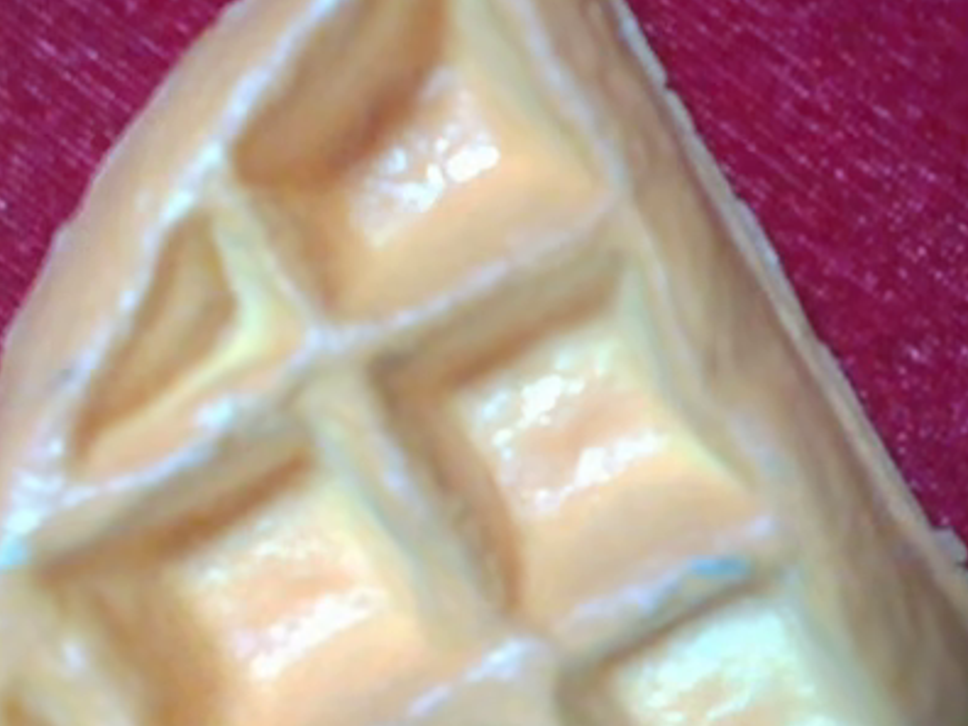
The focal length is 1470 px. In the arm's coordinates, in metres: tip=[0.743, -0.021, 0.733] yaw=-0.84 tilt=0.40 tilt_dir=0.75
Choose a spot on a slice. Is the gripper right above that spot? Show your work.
Slice: pixel (429, 482)
Spot straight below the gripper: (534, 638)
Gap right in the picture: about -0.007 m
Gap up in the picture: about 0.016 m
Picture right, in the arm's axes = (cos(yaw), sin(yaw)) = (cos(-0.84), sin(-0.84)) = (0.667, -0.745)
Picture up, in the arm's axes = (-sin(yaw), cos(yaw)) = (0.745, 0.667)
Move = gap right * picture right + gap up * picture up = -0.007 * (0.667, -0.745) + 0.016 * (0.745, 0.667) = (0.007, 0.016) m
Goal = tip + move = (0.743, -0.021) + (0.007, 0.016) = (0.750, -0.005) m
Distance to move = sqrt(0.007^2 + 0.016^2) = 0.017 m
Lined up (within 0.02 m)? 0.017 < 0.02, so yes
